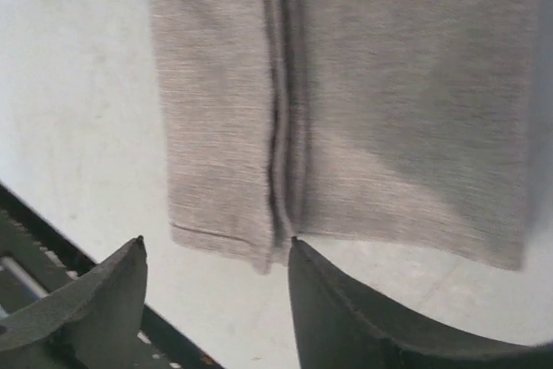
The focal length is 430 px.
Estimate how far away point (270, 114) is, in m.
0.203
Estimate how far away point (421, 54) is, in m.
0.163
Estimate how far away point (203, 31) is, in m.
0.210
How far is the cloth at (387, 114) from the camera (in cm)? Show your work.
Real size ~ 15.7 cm
Edges: (164, 114), (526, 114)
Size in pixels = 526 - 164 = 362 px
Distance = focal length * real size / size in pixels = 430 * 15.7 / 362 = 18.6 cm
